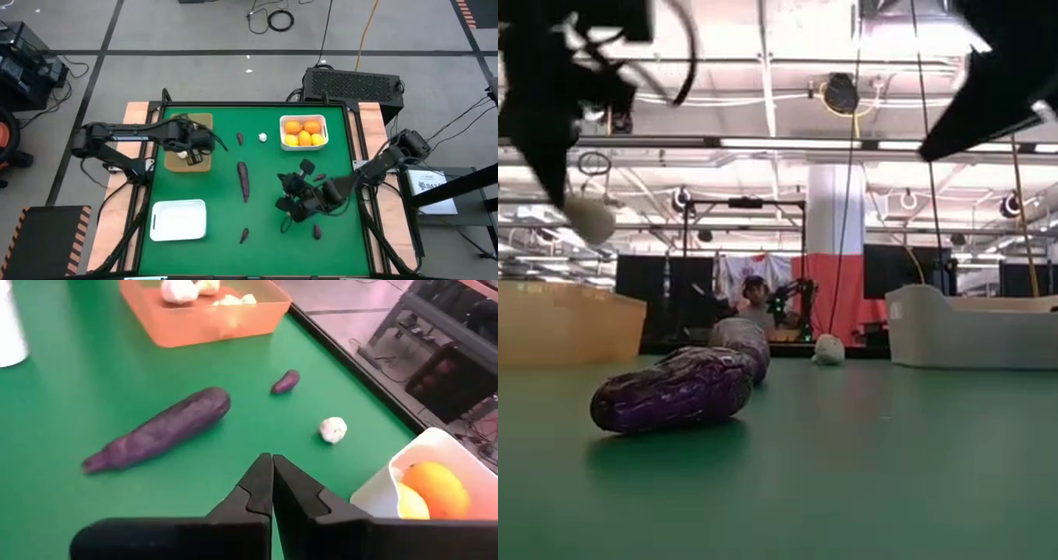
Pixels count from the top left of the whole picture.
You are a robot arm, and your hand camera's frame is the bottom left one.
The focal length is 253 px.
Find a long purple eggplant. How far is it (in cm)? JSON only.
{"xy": [159, 428], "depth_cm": 24.5}
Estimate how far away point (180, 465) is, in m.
0.263
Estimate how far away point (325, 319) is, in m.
2.597
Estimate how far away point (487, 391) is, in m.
1.838
